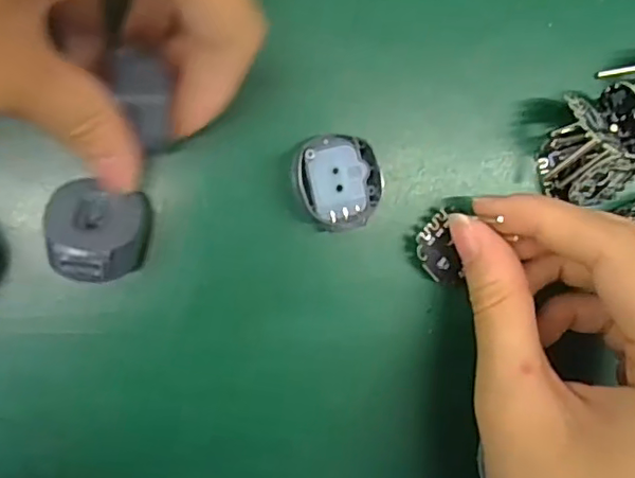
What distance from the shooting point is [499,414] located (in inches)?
6.48

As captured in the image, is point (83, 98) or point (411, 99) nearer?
point (83, 98)

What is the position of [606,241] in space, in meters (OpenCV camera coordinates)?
(0.074, 0.000, 0.154)

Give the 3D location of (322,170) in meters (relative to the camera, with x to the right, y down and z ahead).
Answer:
(0.001, -0.021, 0.181)

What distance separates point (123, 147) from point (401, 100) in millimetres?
320

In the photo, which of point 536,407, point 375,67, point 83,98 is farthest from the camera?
point 375,67

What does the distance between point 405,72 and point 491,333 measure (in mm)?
305

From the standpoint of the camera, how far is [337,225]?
0.596 feet

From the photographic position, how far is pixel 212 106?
0.521 feet

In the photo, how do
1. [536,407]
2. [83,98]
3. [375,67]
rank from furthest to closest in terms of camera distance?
[375,67], [536,407], [83,98]

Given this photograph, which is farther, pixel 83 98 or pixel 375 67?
pixel 375 67

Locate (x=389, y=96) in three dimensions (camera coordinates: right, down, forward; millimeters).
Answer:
(54, -105, 443)

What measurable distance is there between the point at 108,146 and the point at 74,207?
2.2cm

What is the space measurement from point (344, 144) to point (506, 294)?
0.211 ft

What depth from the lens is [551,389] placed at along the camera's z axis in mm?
163

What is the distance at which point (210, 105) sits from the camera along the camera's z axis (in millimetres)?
158

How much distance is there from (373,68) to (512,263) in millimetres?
298

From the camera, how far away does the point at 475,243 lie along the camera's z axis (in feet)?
0.583

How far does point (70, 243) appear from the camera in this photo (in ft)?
0.512

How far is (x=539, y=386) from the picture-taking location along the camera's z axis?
0.162 m

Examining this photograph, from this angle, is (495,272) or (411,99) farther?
(411,99)

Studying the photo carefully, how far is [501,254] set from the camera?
0.573ft
